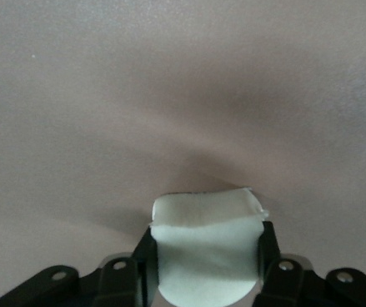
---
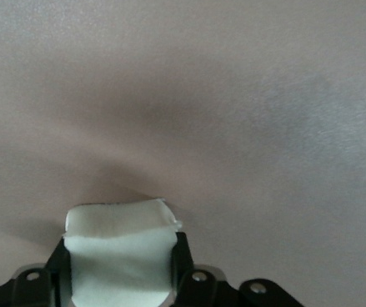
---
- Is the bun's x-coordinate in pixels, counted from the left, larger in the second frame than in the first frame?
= no
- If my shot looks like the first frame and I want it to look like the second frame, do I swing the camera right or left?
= right
